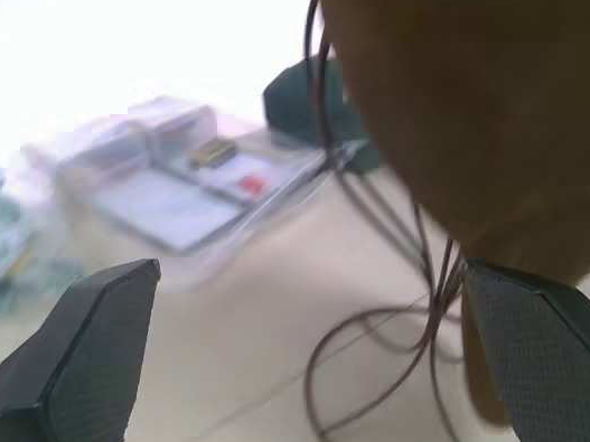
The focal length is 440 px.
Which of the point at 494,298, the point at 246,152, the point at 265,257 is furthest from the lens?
the point at 246,152

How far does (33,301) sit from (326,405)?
27.3 cm

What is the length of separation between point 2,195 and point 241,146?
28.3cm

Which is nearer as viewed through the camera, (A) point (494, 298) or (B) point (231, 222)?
(A) point (494, 298)

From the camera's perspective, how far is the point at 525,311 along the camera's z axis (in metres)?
0.080

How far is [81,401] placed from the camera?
0.199 ft

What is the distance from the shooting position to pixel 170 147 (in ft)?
1.821

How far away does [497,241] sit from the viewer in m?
0.105

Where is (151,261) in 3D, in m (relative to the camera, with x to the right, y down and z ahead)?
(-0.032, 0.009, 0.097)

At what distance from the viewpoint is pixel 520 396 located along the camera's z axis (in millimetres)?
80

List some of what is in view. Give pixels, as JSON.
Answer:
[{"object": "cap", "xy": [484, 105]}]

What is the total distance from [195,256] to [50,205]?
181mm

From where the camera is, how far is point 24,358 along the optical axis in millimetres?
59

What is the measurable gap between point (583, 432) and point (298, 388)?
0.259 meters

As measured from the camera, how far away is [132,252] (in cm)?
42.4

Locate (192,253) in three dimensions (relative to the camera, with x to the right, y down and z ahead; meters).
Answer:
(-0.098, 0.031, 0.417)

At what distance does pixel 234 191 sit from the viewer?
0.491 metres
